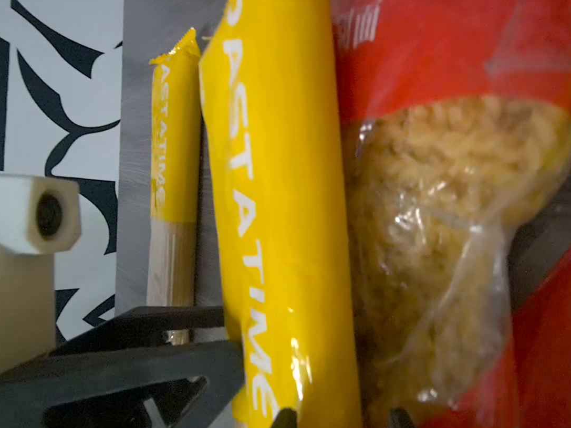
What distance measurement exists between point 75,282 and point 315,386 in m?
0.64

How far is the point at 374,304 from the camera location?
0.10 metres

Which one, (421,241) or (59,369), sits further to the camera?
(59,369)

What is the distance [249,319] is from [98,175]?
23.38 inches

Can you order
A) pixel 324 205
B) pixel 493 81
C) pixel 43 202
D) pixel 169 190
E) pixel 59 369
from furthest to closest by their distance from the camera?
pixel 169 190
pixel 43 202
pixel 59 369
pixel 324 205
pixel 493 81

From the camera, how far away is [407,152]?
0.302 feet

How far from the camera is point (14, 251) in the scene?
6.42 inches

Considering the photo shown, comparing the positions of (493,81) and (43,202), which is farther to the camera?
(43,202)

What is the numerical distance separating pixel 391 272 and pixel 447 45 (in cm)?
5.8

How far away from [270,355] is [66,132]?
0.62 meters

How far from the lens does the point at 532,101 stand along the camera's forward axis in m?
0.07

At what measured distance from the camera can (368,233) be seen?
0.10 meters

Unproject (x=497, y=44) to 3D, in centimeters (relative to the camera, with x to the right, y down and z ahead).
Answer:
(5.0, -3.8, 7.7)

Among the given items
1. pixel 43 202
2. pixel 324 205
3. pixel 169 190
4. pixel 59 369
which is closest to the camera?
pixel 324 205

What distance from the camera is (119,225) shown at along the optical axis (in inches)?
23.12

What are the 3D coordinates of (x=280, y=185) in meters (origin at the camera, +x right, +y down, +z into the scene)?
(-0.001, -0.007, 0.101)

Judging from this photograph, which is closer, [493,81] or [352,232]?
[493,81]

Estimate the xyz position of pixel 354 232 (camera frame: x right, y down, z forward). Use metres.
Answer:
(0.022, 0.006, 0.109)

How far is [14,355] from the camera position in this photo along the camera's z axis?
15.8cm

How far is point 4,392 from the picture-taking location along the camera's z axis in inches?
5.08

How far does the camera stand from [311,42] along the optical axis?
10.0 centimetres

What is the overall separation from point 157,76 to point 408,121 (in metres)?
0.29

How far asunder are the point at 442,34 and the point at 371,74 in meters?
0.02
